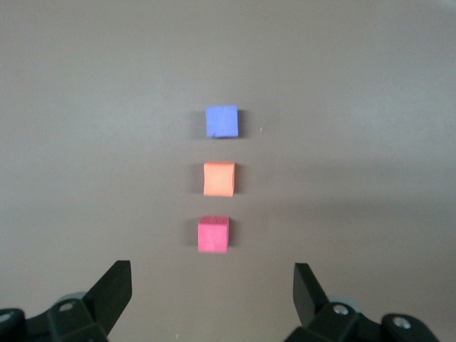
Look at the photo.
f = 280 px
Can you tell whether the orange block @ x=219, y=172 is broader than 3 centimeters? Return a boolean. True
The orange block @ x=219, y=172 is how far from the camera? Roughly 55.7 centimeters.
